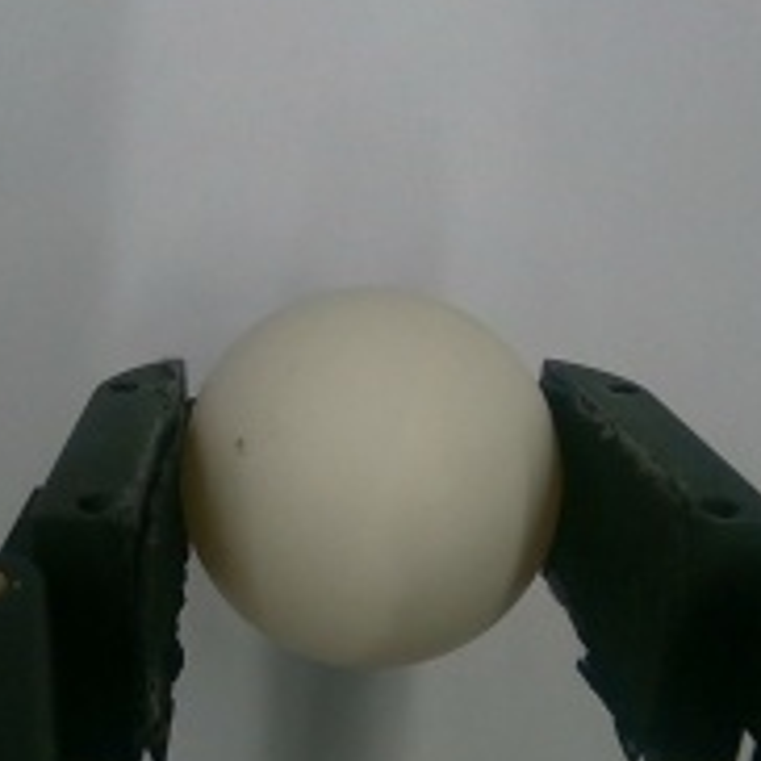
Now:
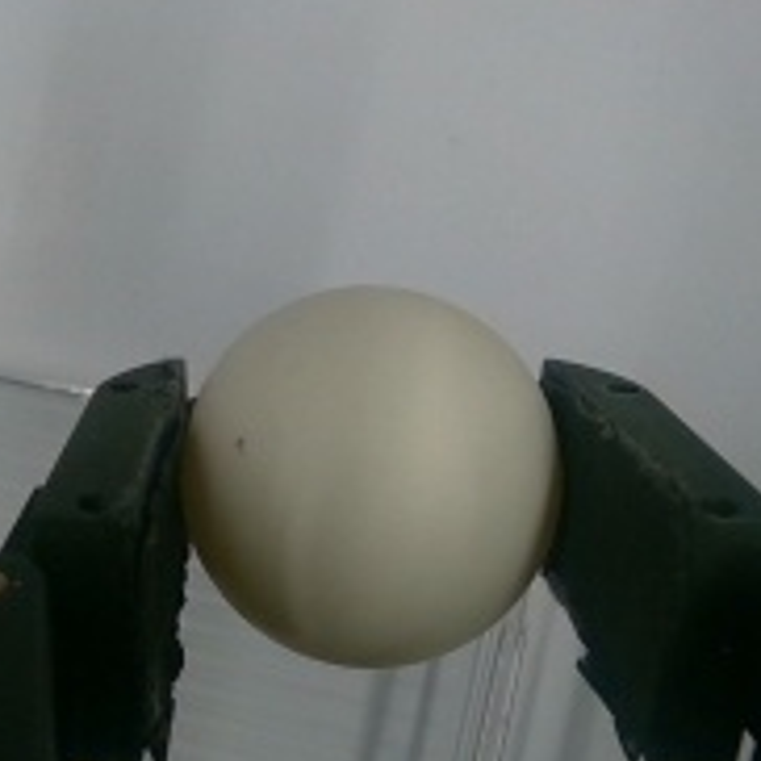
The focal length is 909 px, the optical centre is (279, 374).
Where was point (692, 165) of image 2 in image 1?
out of view
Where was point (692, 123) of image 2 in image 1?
out of view
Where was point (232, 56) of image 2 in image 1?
out of view
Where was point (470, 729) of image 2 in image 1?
out of view
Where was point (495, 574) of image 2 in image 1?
on the gripper
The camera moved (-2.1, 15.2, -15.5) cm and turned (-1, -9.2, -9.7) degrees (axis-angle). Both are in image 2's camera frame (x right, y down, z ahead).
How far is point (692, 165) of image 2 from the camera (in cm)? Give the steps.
In image 1: out of view, so can't triangulate
Estimated depth ≈ 27.9 cm
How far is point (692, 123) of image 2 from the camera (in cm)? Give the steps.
In image 1: out of view, so can't triangulate
Estimated depth ≈ 27.9 cm
